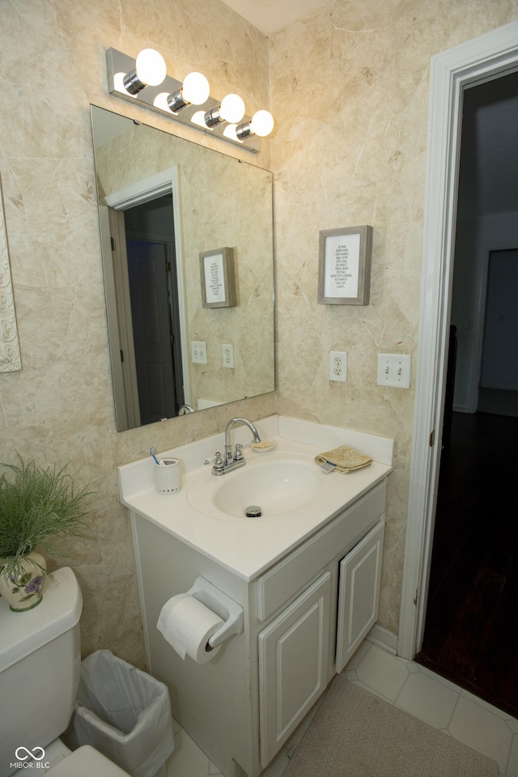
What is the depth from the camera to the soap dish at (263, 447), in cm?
163.6
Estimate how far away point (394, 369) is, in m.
1.449
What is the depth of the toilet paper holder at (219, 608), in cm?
104.1
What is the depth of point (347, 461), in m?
1.486
